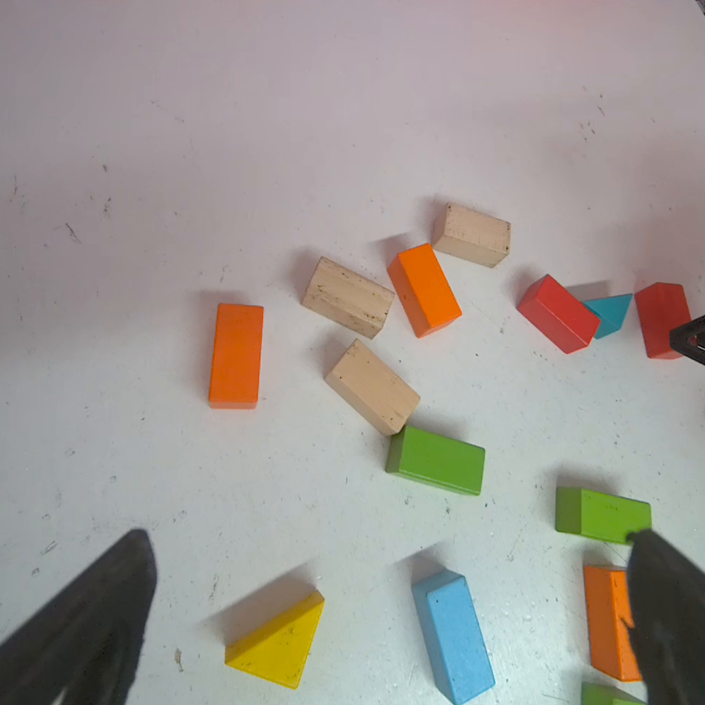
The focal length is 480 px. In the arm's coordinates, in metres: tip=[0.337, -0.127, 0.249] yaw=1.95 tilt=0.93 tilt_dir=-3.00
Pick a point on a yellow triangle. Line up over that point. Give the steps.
Yellow triangle: at (270, 653)
Where the gripper would land: (272, 527)
Offset right in the picture ≈ 0.002 m
Offset up in the picture ≈ -0.058 m
Picture right, in the arm's axes = (cos(yaw), sin(yaw)) = (cos(1.95), sin(1.95)) = (-0.370, 0.929)
Picture up, in the arm's axes = (-sin(yaw), cos(yaw)) = (-0.929, -0.370)
Move = offset right × picture right + offset up × picture up = 0.002 × (-0.370, 0.929) + (-0.058) × (-0.929, -0.370) = (0.053, 0.023) m
Target = tip + move = (0.337, -0.127) + (0.053, 0.023) = (0.390, -0.104) m
Distance to move = √(0.053² + 0.023²) = 0.058 m
Already lined up (within 0.02 m)? 0.058 ≥ 0.02, so no
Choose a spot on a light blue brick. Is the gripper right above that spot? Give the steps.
Light blue brick: at (463, 676)
Where the gripper would land: (272, 527)
Offset right in the picture ≈ 0.114 m
Offset up in the picture ≈ -0.075 m
Picture right, in the arm's axes = (cos(yaw), sin(yaw)) = (cos(1.95), sin(1.95)) = (-0.370, 0.929)
Picture up, in the arm's axes = (-sin(yaw), cos(yaw)) = (-0.929, -0.370)
Move = offset right × picture right + offset up × picture up = 0.114 × (-0.370, 0.929) + (-0.075) × (-0.929, -0.370) = (0.027, 0.134) m
Target = tip + move = (0.337, -0.127) + (0.027, 0.134) = (0.364, 0.007) m
Distance to move = √(0.027² + 0.134²) = 0.137 m
Lined up (within 0.02 m)? 0.137 ≥ 0.02, so no
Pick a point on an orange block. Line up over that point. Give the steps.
Orange block: at (237, 349)
Where the gripper would land: (272, 527)
Offset right in the picture ≈ -0.034 m
Offset up in the picture ≈ 0.096 m
Picture right, in the arm's axes = (cos(yaw), sin(yaw)) = (cos(1.95), sin(1.95)) = (-0.370, 0.929)
Picture up, in the arm's axes = (-sin(yaw), cos(yaw)) = (-0.929, -0.370)
Move = offset right × picture right + offset up × picture up = -0.034 × (-0.370, 0.929) + 0.096 × (-0.929, -0.370) = (-0.077, -0.067) m
Target = tip + move = (0.337, -0.127) + (-0.077, -0.067) = (0.260, -0.194) m
Distance to move = √((-0.077)² + (-0.067)²) = 0.102 m
Already lined up (within 0.02 m)? 0.102 ≥ 0.02, so no
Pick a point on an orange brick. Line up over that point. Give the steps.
Orange brick: at (604, 582)
Where the gripper would land: (272, 527)
Offset right in the picture ≈ 0.227 m
Offset up in the picture ≈ -0.035 m
Picture right, in the arm's axes = (cos(yaw), sin(yaw)) = (cos(1.95), sin(1.95)) = (-0.370, 0.929)
Picture up, in the arm's axes = (-sin(yaw), cos(yaw)) = (-0.929, -0.370)
Move = offset right × picture right + offset up × picture up = 0.227 × (-0.370, 0.929) + (-0.035) × (-0.929, -0.370) = (-0.051, 0.224) m
Target = tip + move = (0.337, -0.127) + (-0.051, 0.224) = (0.286, 0.097) m
Distance to move = √((-0.051)² + 0.224²) = 0.230 m
Already lined up (within 0.02 m)? 0.230 ≥ 0.02, so no
